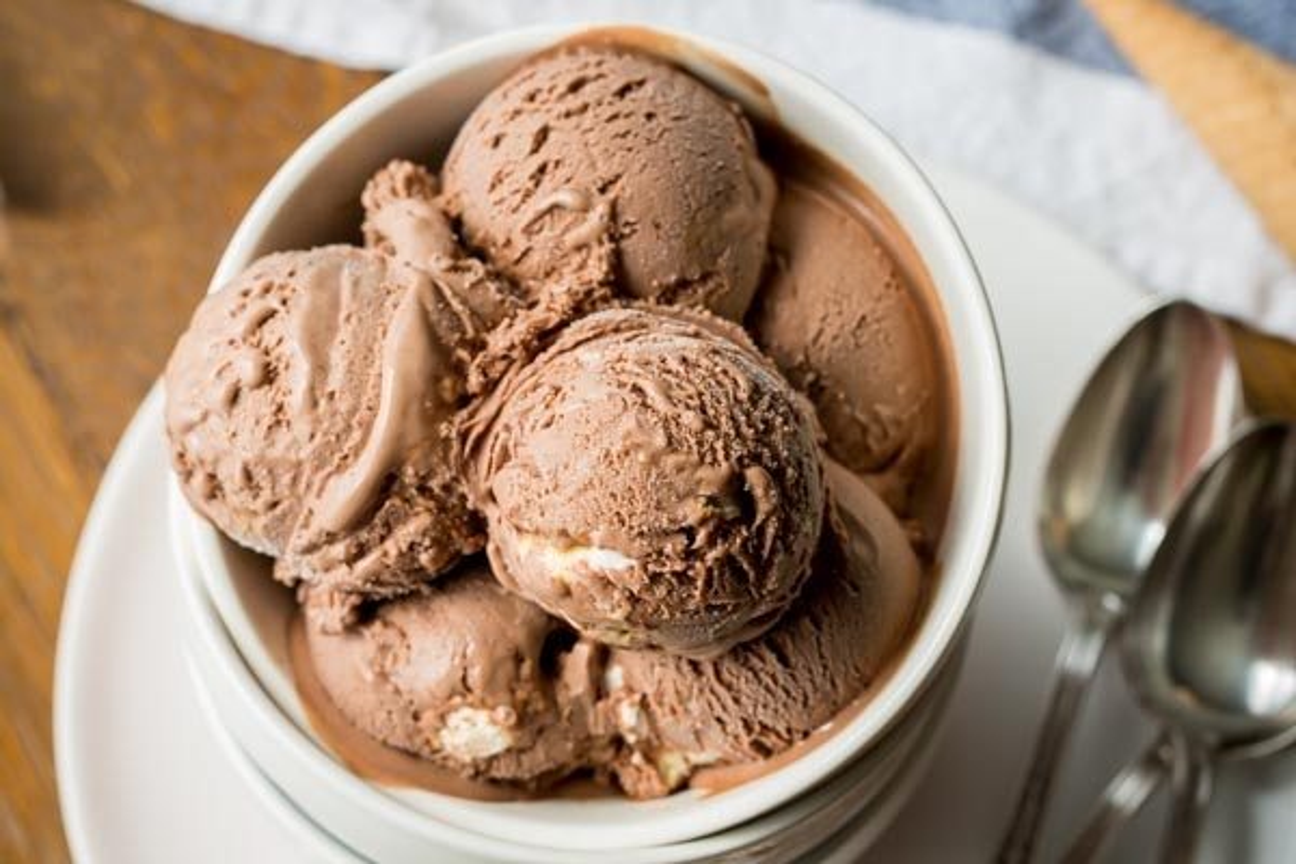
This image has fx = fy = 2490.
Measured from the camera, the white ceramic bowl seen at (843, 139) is 0.374 m away.
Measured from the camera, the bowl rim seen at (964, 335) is 0.366 m away.
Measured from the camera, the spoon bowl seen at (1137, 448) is 0.449 m away.
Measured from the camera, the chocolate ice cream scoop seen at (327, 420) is 0.338 m away.
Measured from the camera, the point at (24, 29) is 0.499 m away.
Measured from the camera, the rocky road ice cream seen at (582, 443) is 0.325 m away.
